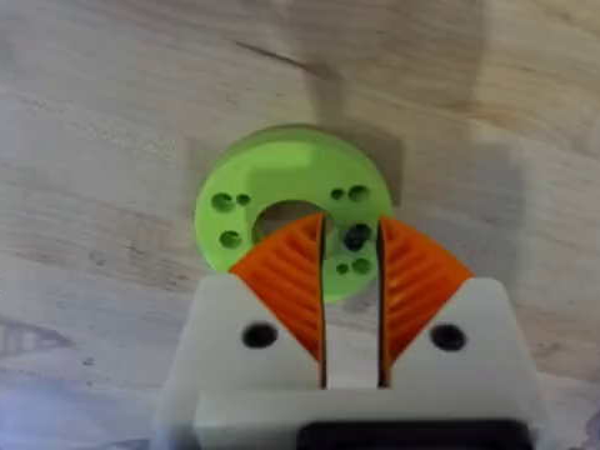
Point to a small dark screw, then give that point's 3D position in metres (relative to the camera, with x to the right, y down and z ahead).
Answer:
(355,235), at (0.026, 0.005, 0.212)

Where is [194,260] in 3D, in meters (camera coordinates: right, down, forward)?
(-0.054, 0.018, 0.241)

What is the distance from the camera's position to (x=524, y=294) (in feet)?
0.798

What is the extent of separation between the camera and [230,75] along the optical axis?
0.188 meters

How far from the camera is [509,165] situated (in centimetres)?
20.2

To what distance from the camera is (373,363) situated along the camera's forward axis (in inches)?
10.92

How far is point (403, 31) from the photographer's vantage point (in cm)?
17.4

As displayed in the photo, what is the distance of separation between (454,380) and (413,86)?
0.125m

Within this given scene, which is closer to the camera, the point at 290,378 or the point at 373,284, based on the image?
the point at 290,378

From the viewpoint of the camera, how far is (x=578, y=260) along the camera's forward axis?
230 mm

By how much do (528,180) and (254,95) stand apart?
131 millimetres

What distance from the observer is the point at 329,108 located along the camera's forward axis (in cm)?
19.2

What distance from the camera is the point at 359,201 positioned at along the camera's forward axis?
19.9 cm

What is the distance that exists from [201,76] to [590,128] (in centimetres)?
16.8

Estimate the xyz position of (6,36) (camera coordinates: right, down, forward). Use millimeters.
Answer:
(-112, -72, 185)

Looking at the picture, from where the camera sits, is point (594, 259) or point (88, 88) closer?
point (88, 88)

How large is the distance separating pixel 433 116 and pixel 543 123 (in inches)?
1.92

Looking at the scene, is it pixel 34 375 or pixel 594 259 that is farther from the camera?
pixel 34 375
